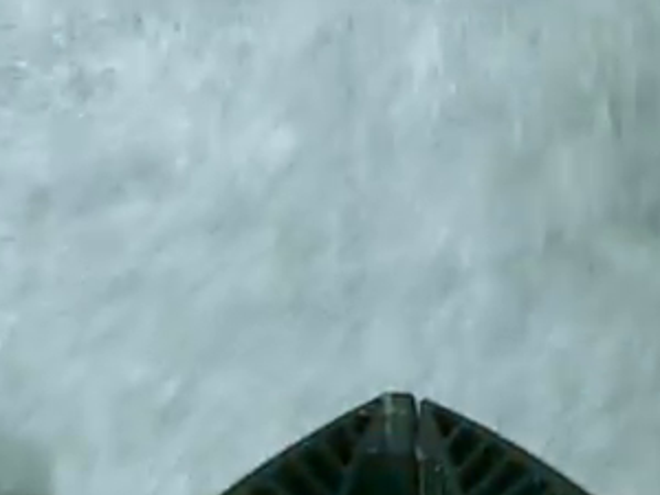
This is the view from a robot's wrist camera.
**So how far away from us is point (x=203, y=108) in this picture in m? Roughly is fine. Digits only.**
0.22

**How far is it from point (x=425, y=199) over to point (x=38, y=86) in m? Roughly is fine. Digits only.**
0.09

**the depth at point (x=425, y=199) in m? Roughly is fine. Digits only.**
0.22

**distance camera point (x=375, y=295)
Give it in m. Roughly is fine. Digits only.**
0.22

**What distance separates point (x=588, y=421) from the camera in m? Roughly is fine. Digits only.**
0.21

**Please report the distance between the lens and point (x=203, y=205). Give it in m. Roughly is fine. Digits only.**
0.22

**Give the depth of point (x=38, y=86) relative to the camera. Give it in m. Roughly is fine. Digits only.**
0.23

